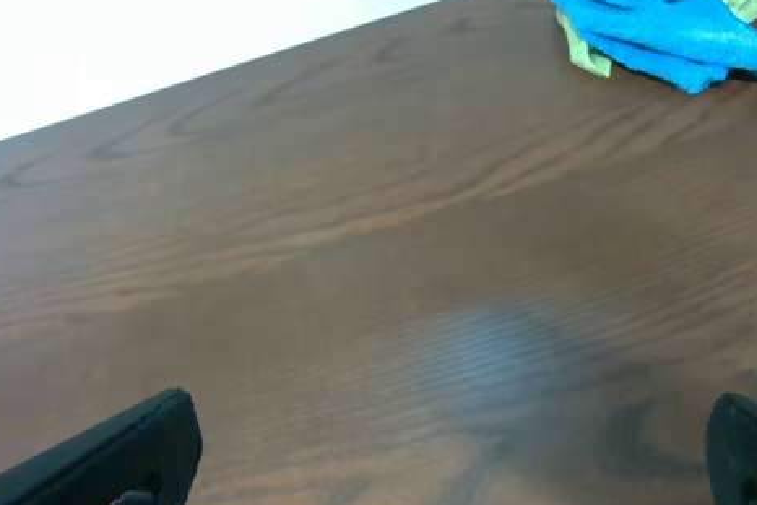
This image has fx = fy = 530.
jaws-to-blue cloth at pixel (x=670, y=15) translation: 180 millimeters to the right, 60 millimeters up, 394 millimeters forward
